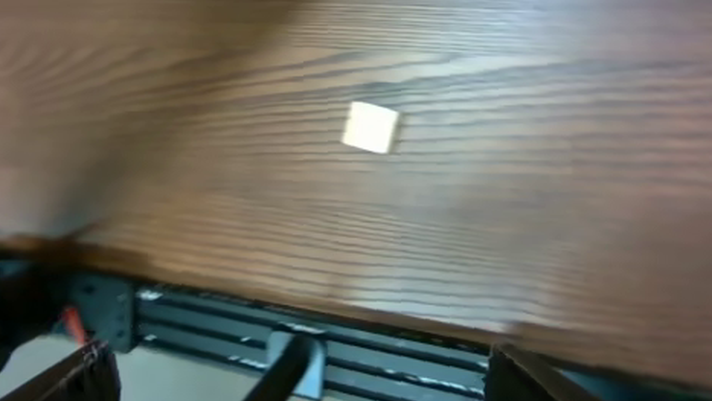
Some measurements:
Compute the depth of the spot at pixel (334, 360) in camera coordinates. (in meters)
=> 0.392 m from the camera.
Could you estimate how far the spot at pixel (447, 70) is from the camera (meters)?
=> Roughly 0.354 m from the viewpoint.
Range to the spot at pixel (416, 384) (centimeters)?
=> Looks like 37.5 cm.
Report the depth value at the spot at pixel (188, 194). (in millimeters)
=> Looks like 416 mm.
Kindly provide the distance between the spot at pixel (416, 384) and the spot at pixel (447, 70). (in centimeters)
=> It's about 22.9 cm.
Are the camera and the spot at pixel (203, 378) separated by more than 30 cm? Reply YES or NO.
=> YES
